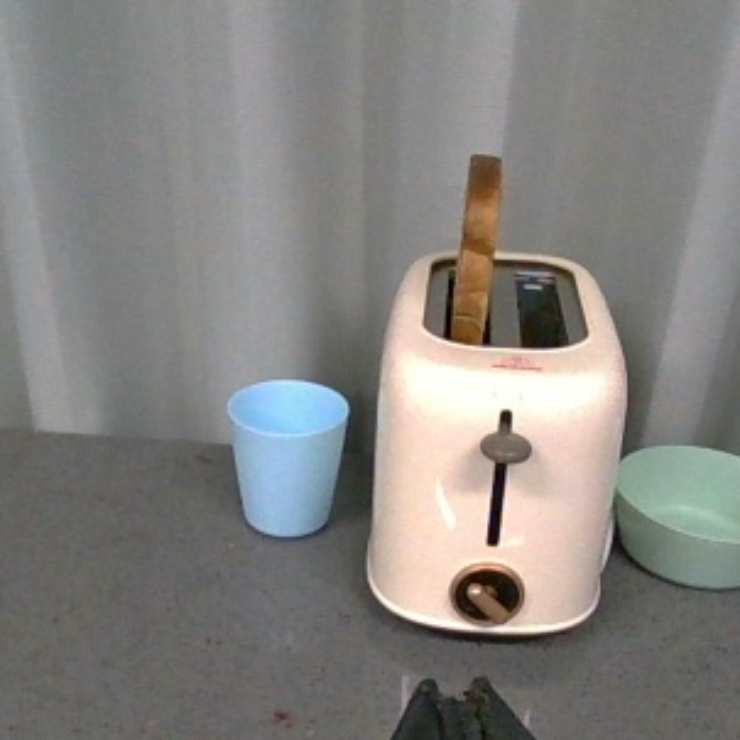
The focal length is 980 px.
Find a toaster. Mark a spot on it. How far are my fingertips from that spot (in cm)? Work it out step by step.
Where the fingertips would meet: at (437, 715), depth ~ 10.2 cm
Toaster: at (496, 434), depth ~ 47.4 cm
Ahead = object depth - fingertip depth = 47.4 - 10.2 = 37.2 cm
Right of the fingertips ~ 6.1 cm
Down from the fingertips ~ -5.7 cm
Distance = sqrt(ahead**2 + right**2 + down**2) = sqrt(37.2**2 + 6.1**2 + (-5.7)**2) = 38.1 cm
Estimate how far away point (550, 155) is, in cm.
64.3
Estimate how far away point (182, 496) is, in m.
0.697
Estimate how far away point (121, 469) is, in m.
0.730
